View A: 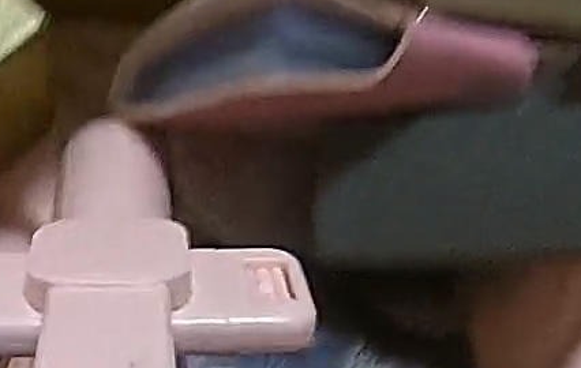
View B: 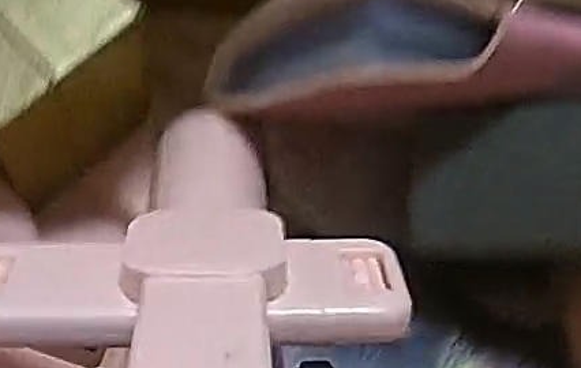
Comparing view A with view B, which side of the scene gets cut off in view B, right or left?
right
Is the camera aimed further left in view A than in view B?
no
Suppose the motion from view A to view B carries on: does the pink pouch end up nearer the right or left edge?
right
